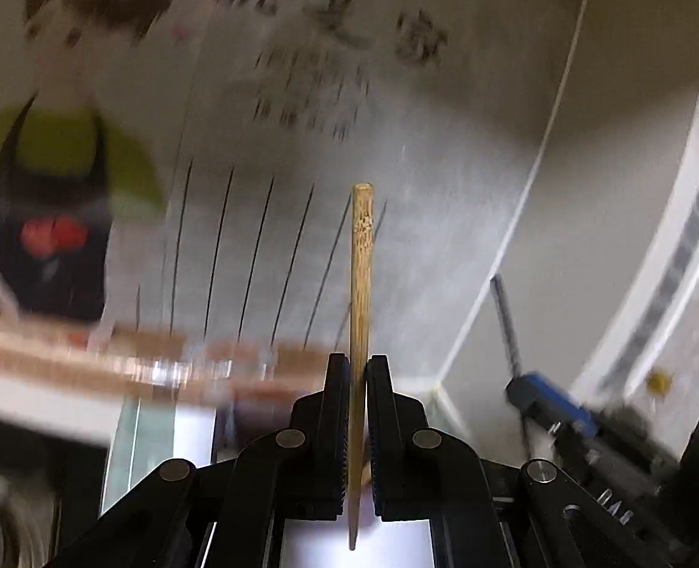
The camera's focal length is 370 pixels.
> For this image, is the illustrated wall at (245, 111) less than 100 mm away from the camera?
no
> Please compare pixel (137, 255) and pixel (495, 459) and say which is nearer to the camera.
pixel (137, 255)
> Depth check: is pixel (626, 136) in front of pixel (148, 466) from the camera's point of view?
yes
> i need the depth for pixel (293, 138)
Give it in mm.
329 mm
> need distance the illustrated wall at (245, 111) to pixel (495, 459)
Give it in mm.
494 mm
